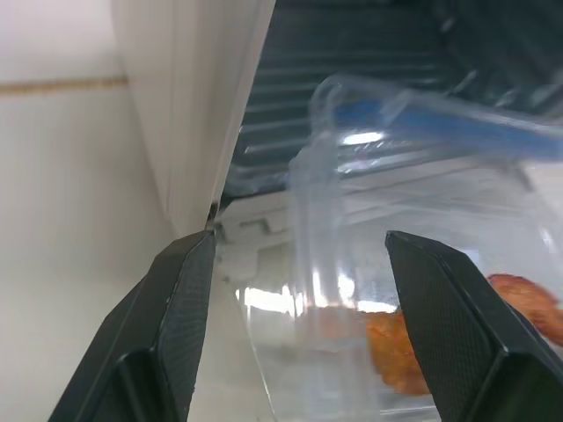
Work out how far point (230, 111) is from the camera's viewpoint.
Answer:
9.0 centimetres.
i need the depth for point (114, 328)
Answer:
6.2 centimetres.
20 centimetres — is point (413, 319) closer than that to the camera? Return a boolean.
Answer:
True
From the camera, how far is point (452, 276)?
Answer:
7.0 centimetres.
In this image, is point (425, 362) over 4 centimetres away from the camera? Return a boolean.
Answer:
True
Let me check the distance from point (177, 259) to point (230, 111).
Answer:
4.1 centimetres.
